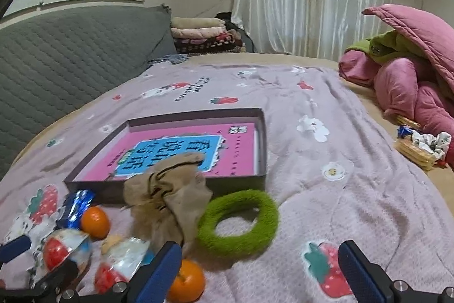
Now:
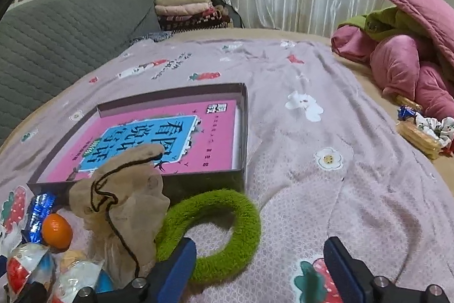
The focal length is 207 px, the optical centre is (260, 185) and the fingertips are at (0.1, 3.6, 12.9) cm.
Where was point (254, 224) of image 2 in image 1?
[274, 213]
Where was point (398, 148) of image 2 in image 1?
[393, 161]
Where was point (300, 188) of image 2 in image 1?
[309, 193]
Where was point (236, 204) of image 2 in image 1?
[260, 199]
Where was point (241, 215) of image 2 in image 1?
[264, 206]
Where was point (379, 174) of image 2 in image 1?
[376, 183]
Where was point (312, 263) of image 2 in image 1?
[318, 244]
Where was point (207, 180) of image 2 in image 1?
[236, 183]
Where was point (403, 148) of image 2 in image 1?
[398, 161]
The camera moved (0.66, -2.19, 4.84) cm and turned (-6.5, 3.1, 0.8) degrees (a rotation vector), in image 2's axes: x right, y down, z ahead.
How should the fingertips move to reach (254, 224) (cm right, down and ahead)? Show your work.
In image 1: (274, 213)
Lens distortion: small
With the camera's turn undone = (274, 213) rotated by (6.5, -3.1, -0.8) degrees = (263, 189)
Parallax in y = 189 - 224 = -35 px
Pixels from centre = 189 - 185 = 4 px
Depth = (focal length * move down - pixels from centre * move ahead) / parallax = (207 * (-2.19) - 4 * 4.84) / (-35) = (-453.33 - 19.36) / (-35) = -472.69 / (-35) = 13.5 cm
Right of the camera = (x - centre x) * depth / focal length = (254 - 260) * 13.5 / 207 = -0.4 cm
Down from the camera = (y - centre y) * depth / focal length = (224 - 185) * 13.5 / 207 = 2.5 cm
From the fingertips = (right, down, depth) - fingertips = (-0.4, 2.5, 13.5) - (0.1, 3.6, 12.9) = (-0.5, -1.1, 0.6) cm
Between the fingers? maybe
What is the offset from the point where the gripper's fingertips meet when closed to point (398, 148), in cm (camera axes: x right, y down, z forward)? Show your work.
In image 1: (393, 161)
Lens distortion: large, but it mostly cancels out here
With the camera's turn undone = (393, 161) rotated by (6.5, -3.1, -0.8) degrees = (380, 136)
Parallax in x = 380 - 398 = -18 px
Pixels from centre = 380 - 260 = 120 px
Depth = (focal length * move right - pixels from centre * move ahead) / parallax = (207 * 0.66 - 120 * 4.84) / (-18) = (136.62 - 580.8) / (-18) = -444.18 / (-18) = 24.7 cm
Right of the camera ≈ 19.8 cm
Down from the camera ≈ -5.3 cm
From the fingertips = (right, down, depth) - fingertips = (19.8, -5.3, 24.7) - (0.1, 3.6, 12.9) = (19.7, -8.9, 11.8) cm
Between the fingers? no
